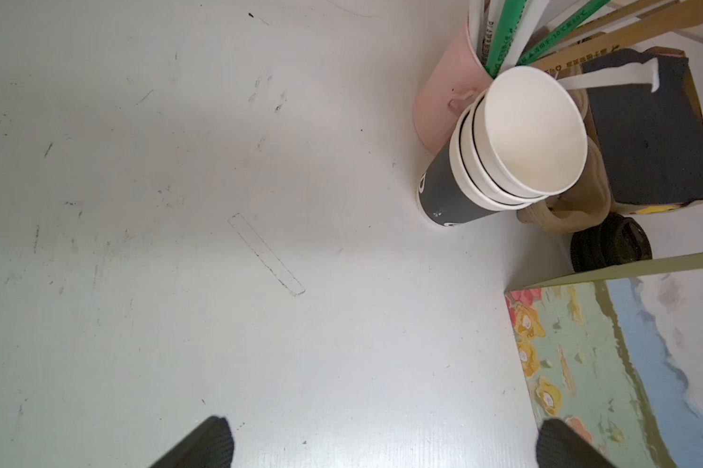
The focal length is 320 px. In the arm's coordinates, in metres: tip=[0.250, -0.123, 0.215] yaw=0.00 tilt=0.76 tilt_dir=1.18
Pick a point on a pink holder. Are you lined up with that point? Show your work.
Pink holder: pixel (457, 80)
Spot straight below the gripper: (307, 369)
Error right in the image ≈ 0.104 m
Error up in the image ≈ 0.230 m
Image right, in the arm's axes = (cos(yaw), sin(yaw)) = (cos(0.00), sin(0.00)) = (1.000, 0.000)
Image up, in the arm's axes = (-sin(yaw), cos(yaw)) = (0.000, 1.000)
Move = error right × image right + error up × image up = 0.104 × (1.000, 0.000) + 0.230 × (0.000, 1.000) = (0.104, 0.230) m
Goal = tip + move = (0.250, -0.123) + (0.104, 0.230) = (0.354, 0.107) m
Length of the move = √(0.104² + 0.230²) = 0.252 m
Lined up (within 0.02 m)? 0.252 ≥ 0.02, so no
